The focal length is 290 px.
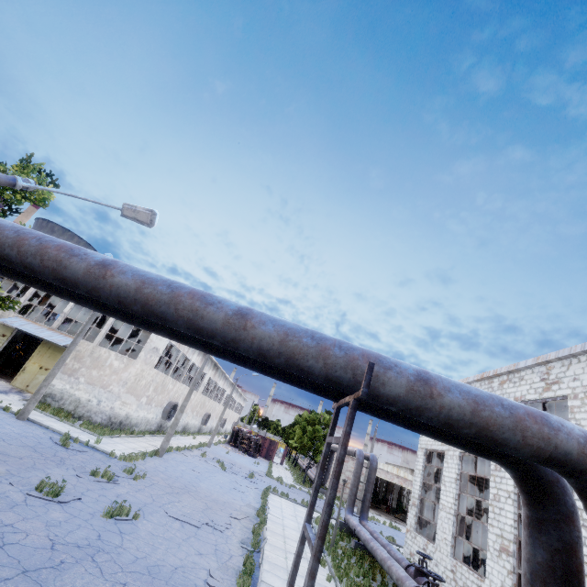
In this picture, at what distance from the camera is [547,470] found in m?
3.82

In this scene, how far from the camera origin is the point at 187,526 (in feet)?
37.0

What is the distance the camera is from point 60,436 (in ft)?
50.4

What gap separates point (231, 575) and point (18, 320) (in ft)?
88.5

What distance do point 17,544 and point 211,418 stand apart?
49.5 meters

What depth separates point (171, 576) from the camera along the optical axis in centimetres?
783

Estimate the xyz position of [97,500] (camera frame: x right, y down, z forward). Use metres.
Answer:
(-7.02, 7.42, 10.52)

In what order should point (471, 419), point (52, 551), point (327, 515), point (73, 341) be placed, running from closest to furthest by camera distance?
point (327, 515) < point (471, 419) < point (52, 551) < point (73, 341)

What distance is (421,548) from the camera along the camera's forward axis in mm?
17984

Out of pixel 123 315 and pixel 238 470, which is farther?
pixel 238 470

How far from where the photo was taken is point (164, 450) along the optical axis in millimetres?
21125

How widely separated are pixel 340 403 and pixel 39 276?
4309mm

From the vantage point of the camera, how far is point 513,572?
461 inches

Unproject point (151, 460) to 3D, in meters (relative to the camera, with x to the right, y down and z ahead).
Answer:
(-9.18, 10.84, 19.02)

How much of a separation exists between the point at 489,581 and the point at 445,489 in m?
5.14

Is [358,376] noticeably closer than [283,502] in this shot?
Yes

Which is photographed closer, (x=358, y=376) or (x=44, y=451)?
(x=358, y=376)

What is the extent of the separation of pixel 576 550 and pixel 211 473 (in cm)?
2356

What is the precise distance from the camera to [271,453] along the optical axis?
49.7 metres

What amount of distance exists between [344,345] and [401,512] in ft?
175

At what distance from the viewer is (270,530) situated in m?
14.6

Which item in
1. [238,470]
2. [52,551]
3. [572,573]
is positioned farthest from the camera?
[238,470]

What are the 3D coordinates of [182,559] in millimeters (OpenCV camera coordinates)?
(-3355, 8021, 8836)
